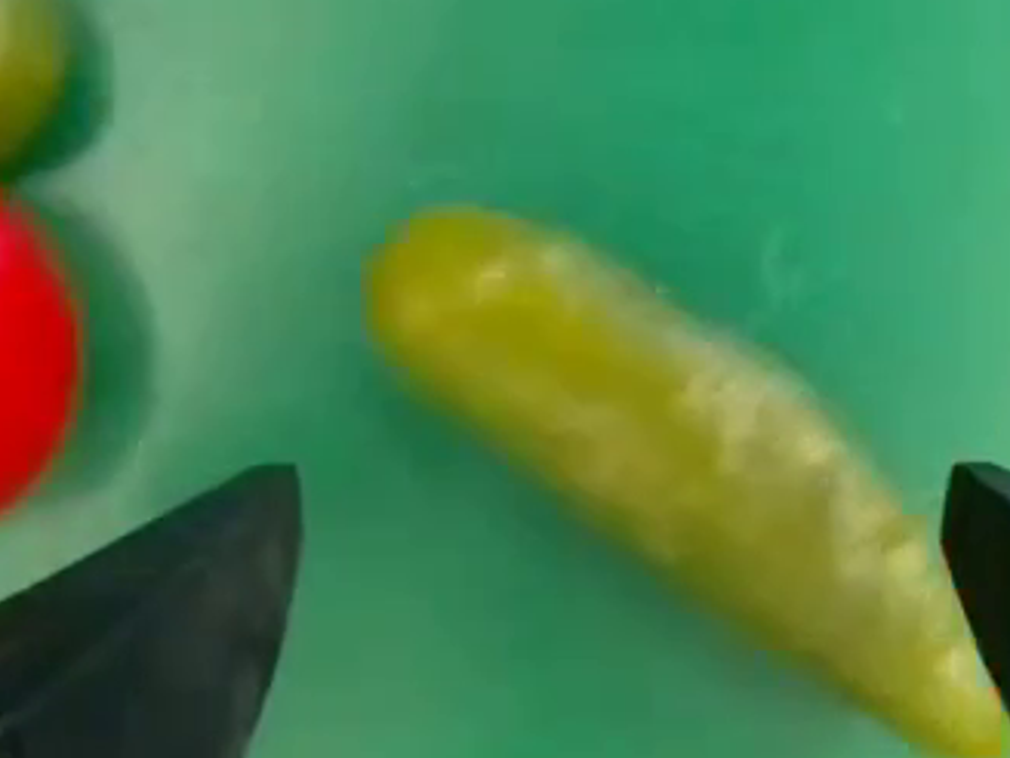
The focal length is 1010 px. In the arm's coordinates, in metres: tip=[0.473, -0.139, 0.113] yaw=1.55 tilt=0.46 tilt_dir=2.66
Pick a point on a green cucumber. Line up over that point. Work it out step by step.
Green cucumber: pixel (685, 466)
Where the gripper would land: (520, 478)
Offset right in the image ≈ 0.027 m
Offset up in the image ≈ 0.002 m
Image right, in the arm's axes = (cos(yaw), sin(yaw)) = (cos(1.55), sin(1.55)) = (0.021, 1.000)
Image up, in the arm's axes = (-sin(yaw), cos(yaw)) = (-1.000, 0.021)
Move = offset right * image right + offset up * image up = 0.027 * (0.021, 1.000) + 0.002 * (-1.000, 0.021) = (-0.001, 0.027) m
Target = tip + move = (0.473, -0.139) + (-0.001, 0.027) = (0.472, -0.112) m
Length of the move = sqrt((-0.001)^2 + 0.027^2) = 0.027 m
Lined up before the move (within 0.02 m)? 0.027 >= 0.02, so no
